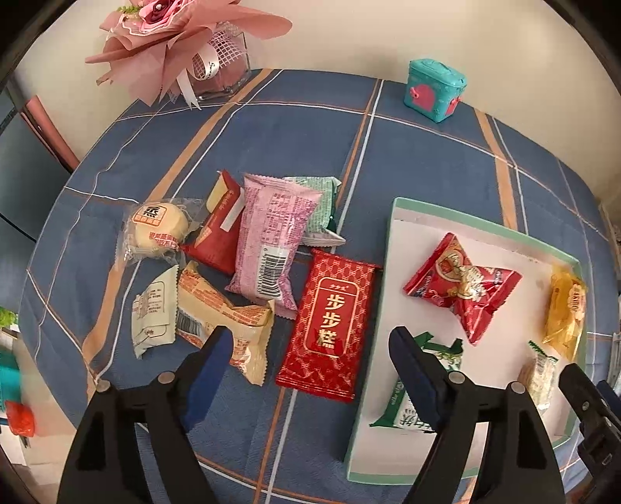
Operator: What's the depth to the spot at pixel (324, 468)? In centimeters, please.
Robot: 14.0
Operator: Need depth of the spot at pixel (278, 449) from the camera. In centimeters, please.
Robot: 14.8
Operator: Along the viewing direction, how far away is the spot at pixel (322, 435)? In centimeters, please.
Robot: 15.2
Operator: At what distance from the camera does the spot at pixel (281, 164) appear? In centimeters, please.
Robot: 25.0
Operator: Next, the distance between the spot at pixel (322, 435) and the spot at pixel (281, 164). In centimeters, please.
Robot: 26.8
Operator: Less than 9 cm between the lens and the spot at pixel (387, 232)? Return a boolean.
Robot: False
